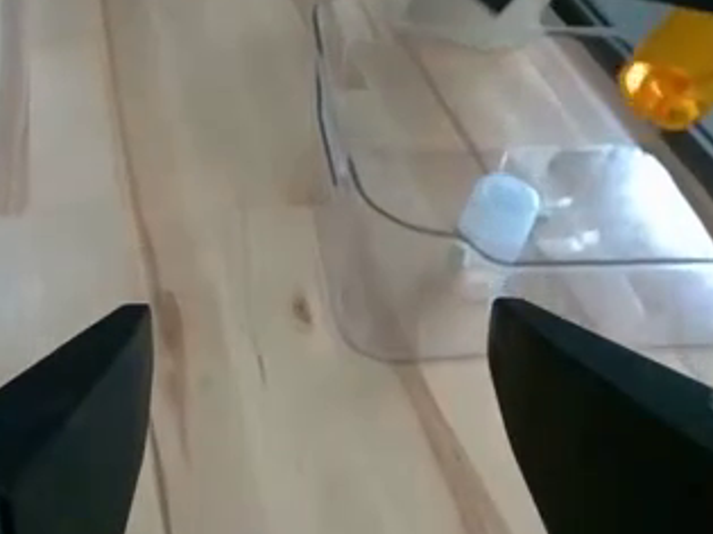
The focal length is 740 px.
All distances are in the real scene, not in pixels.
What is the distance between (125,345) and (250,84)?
0.414 m

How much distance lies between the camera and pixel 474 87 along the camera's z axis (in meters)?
0.516

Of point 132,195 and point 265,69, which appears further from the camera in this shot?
point 265,69

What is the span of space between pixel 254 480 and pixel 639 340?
0.702 ft

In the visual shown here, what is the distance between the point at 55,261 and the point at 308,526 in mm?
181

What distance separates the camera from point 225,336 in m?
0.357

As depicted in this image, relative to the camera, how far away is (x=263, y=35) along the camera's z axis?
0.516 metres

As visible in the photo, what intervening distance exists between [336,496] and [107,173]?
0.220 meters

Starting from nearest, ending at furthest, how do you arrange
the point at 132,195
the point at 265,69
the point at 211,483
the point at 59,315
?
the point at 211,483 < the point at 59,315 < the point at 132,195 < the point at 265,69

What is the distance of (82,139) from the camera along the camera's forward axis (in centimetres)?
42.2

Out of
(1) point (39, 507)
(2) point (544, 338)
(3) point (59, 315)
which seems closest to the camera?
(1) point (39, 507)

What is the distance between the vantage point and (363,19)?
0.549 metres

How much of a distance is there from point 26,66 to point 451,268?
30.0 centimetres

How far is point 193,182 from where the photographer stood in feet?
1.367

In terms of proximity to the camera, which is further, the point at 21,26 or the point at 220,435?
the point at 21,26

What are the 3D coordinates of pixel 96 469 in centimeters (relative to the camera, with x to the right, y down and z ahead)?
(-2.8, 2.2, 7.8)

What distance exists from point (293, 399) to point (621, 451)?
272 millimetres

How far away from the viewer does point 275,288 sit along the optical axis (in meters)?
0.380

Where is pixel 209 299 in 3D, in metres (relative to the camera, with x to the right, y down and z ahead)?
(-0.075, 0.016, 0.368)

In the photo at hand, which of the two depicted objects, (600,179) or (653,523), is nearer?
(653,523)

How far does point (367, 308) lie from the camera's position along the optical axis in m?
0.382

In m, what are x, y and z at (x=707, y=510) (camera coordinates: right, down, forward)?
(0.030, 0.021, 0.069)

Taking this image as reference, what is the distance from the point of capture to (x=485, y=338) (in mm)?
383
